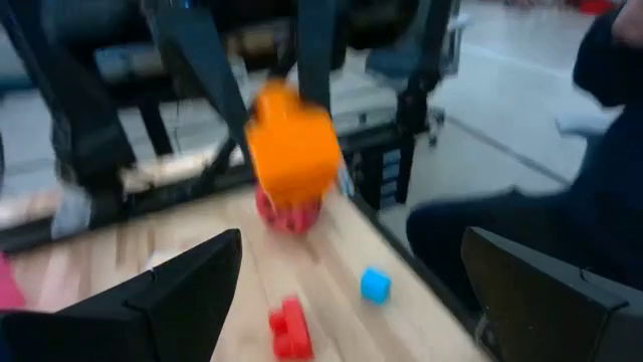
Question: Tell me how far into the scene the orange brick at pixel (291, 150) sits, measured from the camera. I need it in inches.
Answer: It's roughly 4.5 inches from the lens.

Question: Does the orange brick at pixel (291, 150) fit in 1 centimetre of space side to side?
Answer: no

